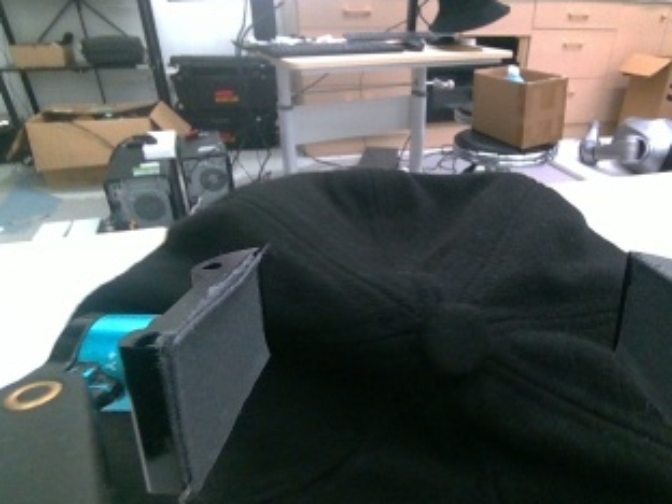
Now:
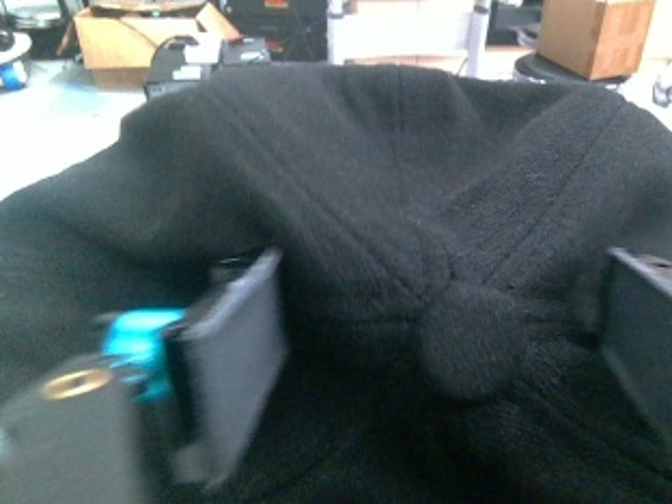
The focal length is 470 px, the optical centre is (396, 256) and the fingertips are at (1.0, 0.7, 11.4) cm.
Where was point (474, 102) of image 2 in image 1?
[430, 192]
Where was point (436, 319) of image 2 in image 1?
[433, 327]
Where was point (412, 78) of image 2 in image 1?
[381, 178]
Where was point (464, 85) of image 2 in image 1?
[420, 180]
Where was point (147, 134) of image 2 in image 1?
[199, 237]
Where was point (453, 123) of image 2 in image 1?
[416, 208]
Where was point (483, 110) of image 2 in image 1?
[437, 197]
